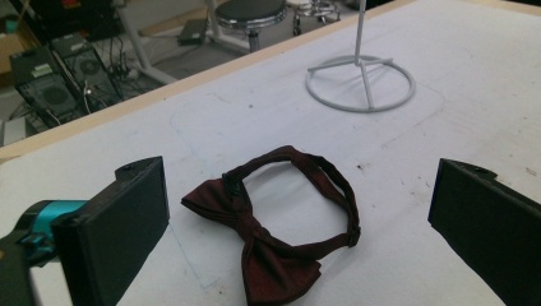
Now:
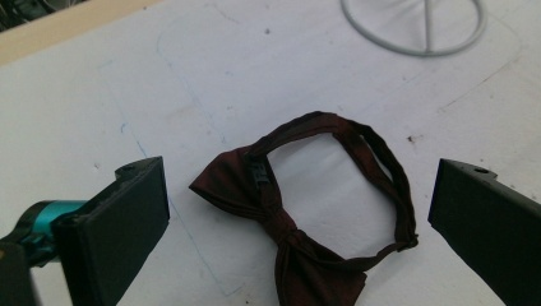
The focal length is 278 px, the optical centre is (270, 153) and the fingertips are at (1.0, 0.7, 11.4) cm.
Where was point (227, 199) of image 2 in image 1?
[208, 207]
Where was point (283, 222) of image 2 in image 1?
[249, 221]
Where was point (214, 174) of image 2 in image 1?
[201, 192]
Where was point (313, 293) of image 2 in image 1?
[271, 274]
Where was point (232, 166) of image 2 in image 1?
[215, 187]
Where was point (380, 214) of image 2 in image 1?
[335, 220]
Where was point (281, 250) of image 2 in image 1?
[247, 242]
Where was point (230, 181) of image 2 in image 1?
[212, 196]
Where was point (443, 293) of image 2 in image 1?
[391, 280]
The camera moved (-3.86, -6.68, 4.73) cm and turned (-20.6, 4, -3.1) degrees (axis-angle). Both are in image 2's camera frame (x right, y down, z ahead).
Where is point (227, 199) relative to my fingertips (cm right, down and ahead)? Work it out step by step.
Same point in image 1: (208, 207)
Lens distortion: small
Corrected for the turn = (208, 207) rotated by (20.6, -4, 3.1) degrees = (187, 102)
Parallax in y = 102 - 199 = -97 px
Pixels from centre = 102 - 153 = -51 px
Depth = (focal length × move down - pixels from centre × move ahead) / parallax = (278 × (-6.68) - (-51) × 4.73) / (-97) = (-1857.04 - (-241.23)) / (-97) = -1615.81 / (-97) = 16.7 cm
Right of the camera = (x - centre x) × depth / focal length = (227 - 270) × 16.7 / 278 = -2.6 cm
Down from the camera = (y - centre y) × depth / focal length = (199 - 153) × 16.7 / 278 = 2.8 cm
Offset = (right, down, depth) - fingertips = (-2.6, 2.8, 16.7) - (1.0, 0.7, 11.4) = (-3.6, 2.1, 5.3) cm
Between the fingers? no
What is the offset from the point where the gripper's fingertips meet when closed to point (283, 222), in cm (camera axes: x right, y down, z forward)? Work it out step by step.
Same point in image 1: (249, 221)
Lens distortion: small
Corrected for the turn = (249, 221) rotated by (20.6, -4, 3.1) degrees = (229, 118)
Parallax in y = 118 - 222 = -104 px
Pixels from centre = 118 - 153 = -35 px
Depth = (focal length × move down - pixels from centre × move ahead) / parallax = (278 × (-6.68) - (-35) × 4.73) / (-104) = (-1857.04 - (-165.55)) / (-104) = -1691.49 / (-104) = 16.3 cm
Right of the camera = (x - centre x) × depth / focal length = (283 - 270) × 16.3 / 278 = 0.8 cm
Down from the camera = (y - centre y) × depth / focal length = (222 - 153) × 16.3 / 278 = 4.0 cm
Offset = (right, down, depth) - fingertips = (0.8, 4.0, 16.3) - (1.0, 0.7, 11.4) = (-0.2, 3.3, 4.9) cm
Between the fingers? no
